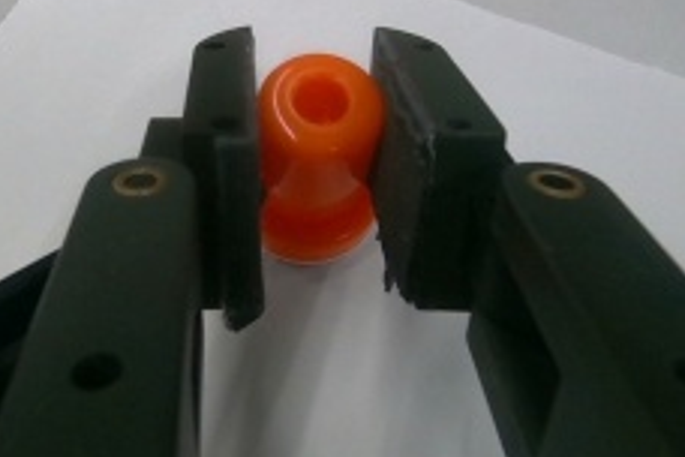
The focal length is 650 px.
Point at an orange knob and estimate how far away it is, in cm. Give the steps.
Position in the image: (316, 97)
Edges: (321, 55), (321, 260)
Apparent span = 260 - 55 = 205 px
True span ≈ 3.3 cm
Depth = focal length × true span / apparent span = 650 × 3.3 / 205 = 10.5 cm
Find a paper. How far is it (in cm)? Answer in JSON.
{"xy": [350, 425], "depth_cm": 10.0}
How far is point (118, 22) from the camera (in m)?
0.138
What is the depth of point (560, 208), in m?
0.070
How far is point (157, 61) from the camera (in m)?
0.133
